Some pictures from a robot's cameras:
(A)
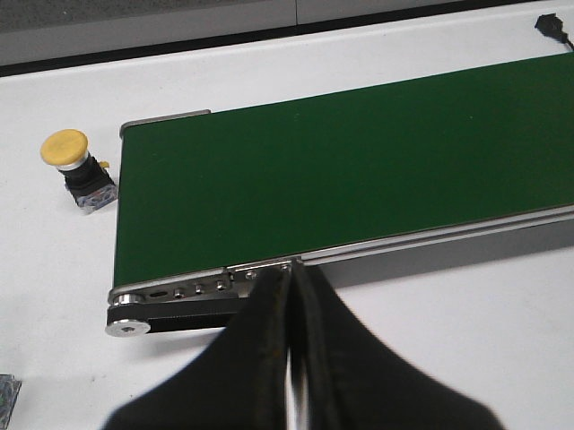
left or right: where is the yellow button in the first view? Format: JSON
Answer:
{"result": "left"}
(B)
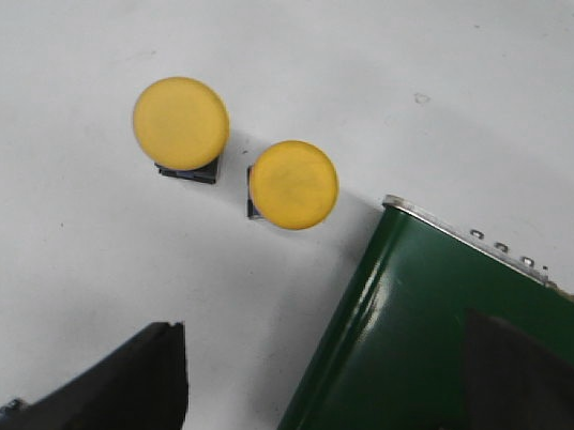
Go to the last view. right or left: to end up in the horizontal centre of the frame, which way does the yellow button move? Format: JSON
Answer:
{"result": "right"}
